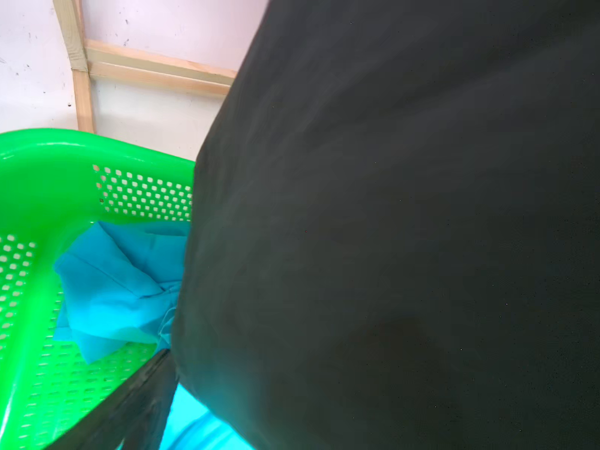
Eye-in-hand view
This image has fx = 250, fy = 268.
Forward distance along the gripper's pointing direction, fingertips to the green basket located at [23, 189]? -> 9.7cm
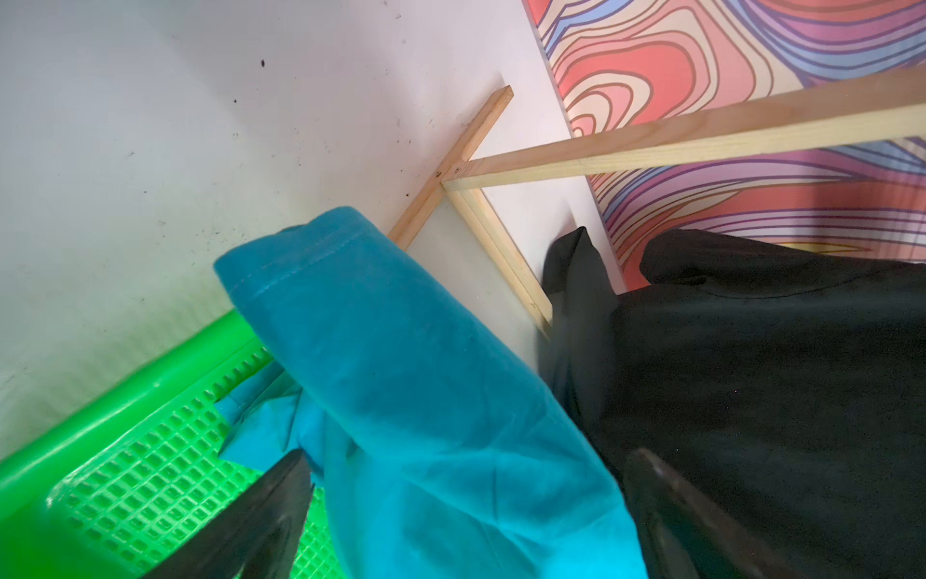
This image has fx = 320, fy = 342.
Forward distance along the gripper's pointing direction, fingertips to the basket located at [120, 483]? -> 5.8cm
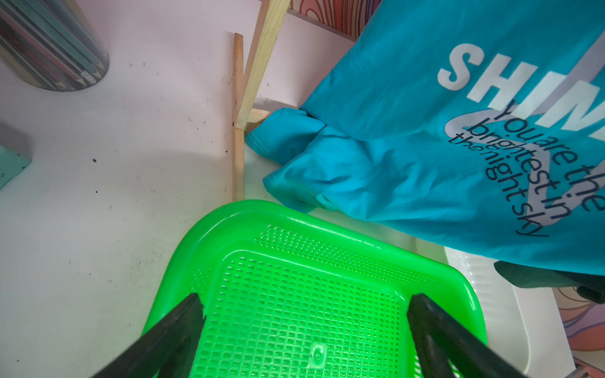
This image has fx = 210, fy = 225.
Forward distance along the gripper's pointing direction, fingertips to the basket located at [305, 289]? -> 12.9cm
